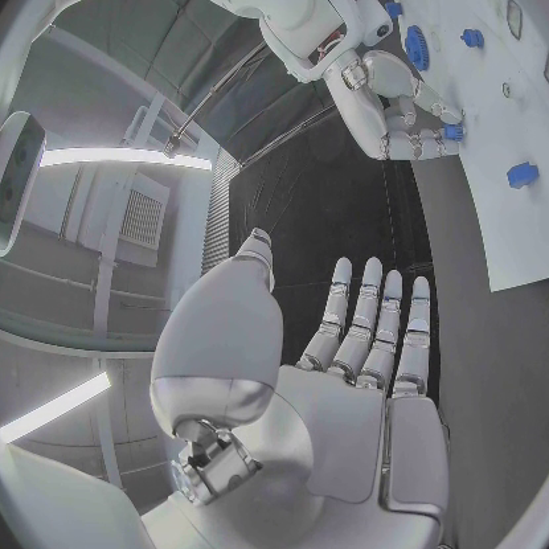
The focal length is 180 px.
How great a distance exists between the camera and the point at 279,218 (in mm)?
1094

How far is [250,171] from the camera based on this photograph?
4.534 feet

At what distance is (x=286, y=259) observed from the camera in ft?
3.383

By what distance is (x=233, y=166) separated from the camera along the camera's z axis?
1614mm

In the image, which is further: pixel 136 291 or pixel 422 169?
pixel 136 291

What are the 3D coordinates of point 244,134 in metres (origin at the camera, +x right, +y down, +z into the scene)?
(-0.246, -0.860, 1.225)

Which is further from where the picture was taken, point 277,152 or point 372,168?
point 277,152

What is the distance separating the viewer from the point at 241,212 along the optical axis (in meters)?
1.416

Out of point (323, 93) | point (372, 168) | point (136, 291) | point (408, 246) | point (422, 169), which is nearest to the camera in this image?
point (422, 169)

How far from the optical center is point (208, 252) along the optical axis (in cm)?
180.8

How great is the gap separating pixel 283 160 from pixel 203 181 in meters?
1.386

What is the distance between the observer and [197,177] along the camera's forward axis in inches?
81.50

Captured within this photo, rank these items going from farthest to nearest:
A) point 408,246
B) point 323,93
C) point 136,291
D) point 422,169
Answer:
1. point 136,291
2. point 323,93
3. point 408,246
4. point 422,169

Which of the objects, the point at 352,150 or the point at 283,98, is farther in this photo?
the point at 283,98

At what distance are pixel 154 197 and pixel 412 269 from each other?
2.480 m

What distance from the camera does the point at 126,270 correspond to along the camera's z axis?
169.0cm

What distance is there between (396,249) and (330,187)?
0.420m

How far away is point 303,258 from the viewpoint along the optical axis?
37.13 inches

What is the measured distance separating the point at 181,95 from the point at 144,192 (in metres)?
1.335

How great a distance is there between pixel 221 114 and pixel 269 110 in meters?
0.338

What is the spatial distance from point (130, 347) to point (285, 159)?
2.092 m

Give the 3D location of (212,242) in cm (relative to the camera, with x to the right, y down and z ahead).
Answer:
(-62.7, -25.3, 175.4)

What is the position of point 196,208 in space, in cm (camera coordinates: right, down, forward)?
(-96.2, -64.0, 205.3)
